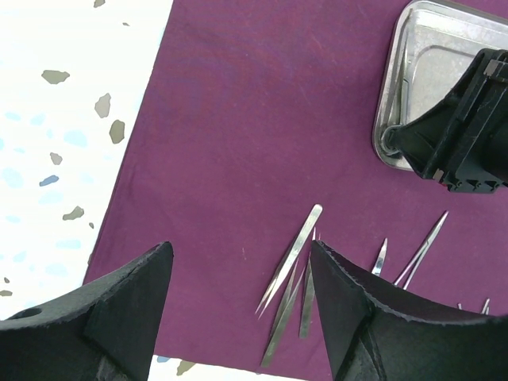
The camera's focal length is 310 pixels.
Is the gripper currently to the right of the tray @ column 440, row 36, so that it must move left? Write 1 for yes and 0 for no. 0
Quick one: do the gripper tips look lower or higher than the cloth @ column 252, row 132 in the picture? lower
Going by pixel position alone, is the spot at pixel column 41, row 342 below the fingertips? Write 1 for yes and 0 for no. 1
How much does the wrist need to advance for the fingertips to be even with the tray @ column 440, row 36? 24 cm
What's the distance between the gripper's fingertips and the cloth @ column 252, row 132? 16 cm
